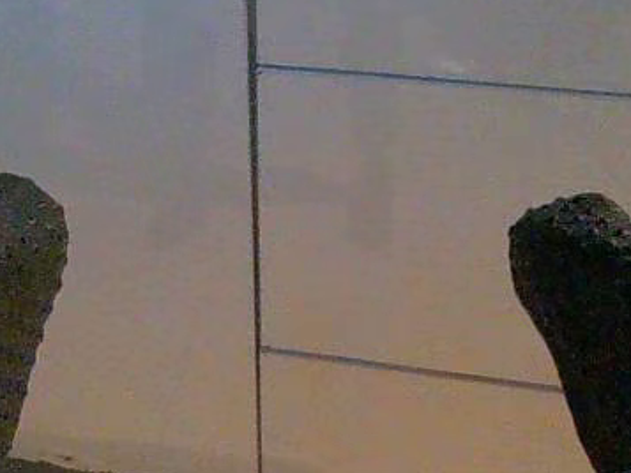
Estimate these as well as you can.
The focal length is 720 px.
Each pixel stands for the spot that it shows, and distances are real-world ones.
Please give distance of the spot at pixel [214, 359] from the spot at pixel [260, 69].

A straight line from the spot at pixel [214, 359] to the spot at pixel [260, 69] would be 27.6 centimetres long.

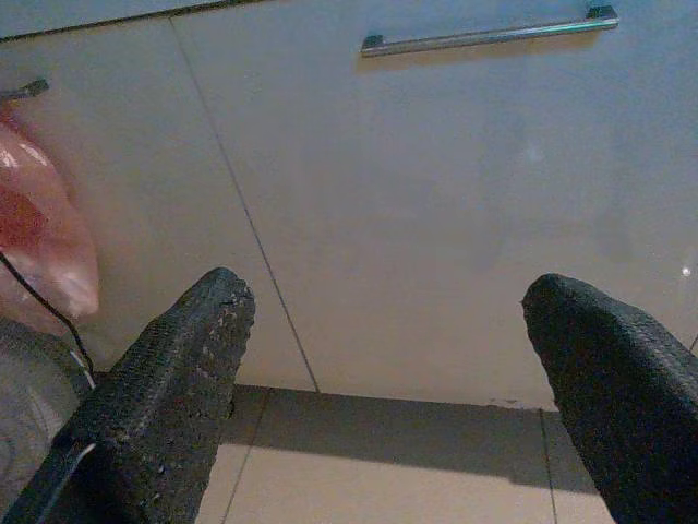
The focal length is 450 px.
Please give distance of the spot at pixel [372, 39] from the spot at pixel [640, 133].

A straight line from the spot at pixel [372, 39] to the spot at pixel [640, 133] would be 25.2 centimetres long.

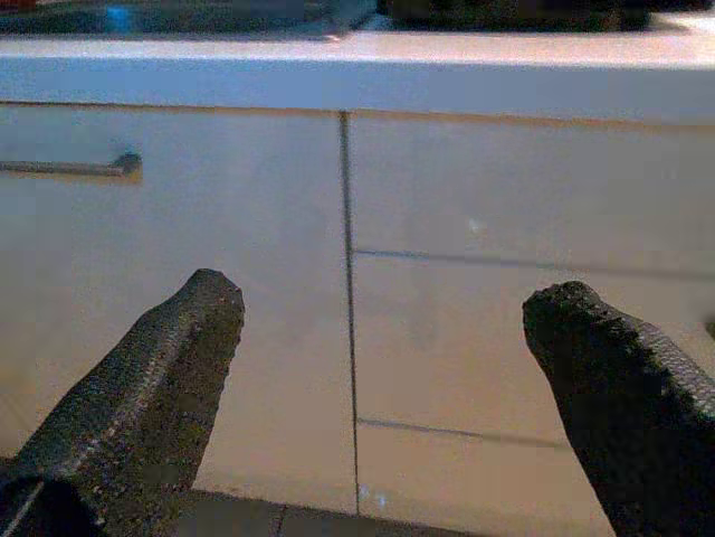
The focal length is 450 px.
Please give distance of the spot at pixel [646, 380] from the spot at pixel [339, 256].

A straight line from the spot at pixel [646, 380] to the spot at pixel [339, 256] would be 35.5 centimetres long.

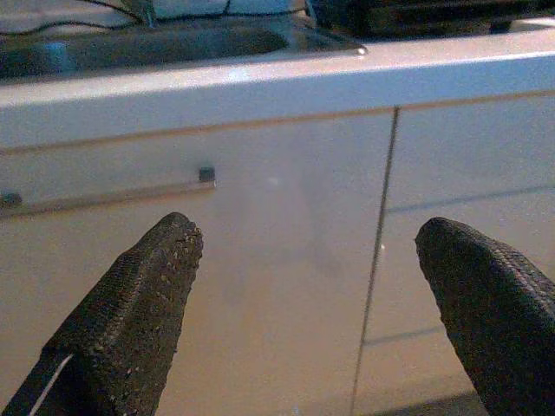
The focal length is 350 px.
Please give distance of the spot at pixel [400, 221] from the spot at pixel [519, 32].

A straight line from the spot at pixel [400, 221] to the spot at pixel [519, 32] would be 26.7 centimetres long.

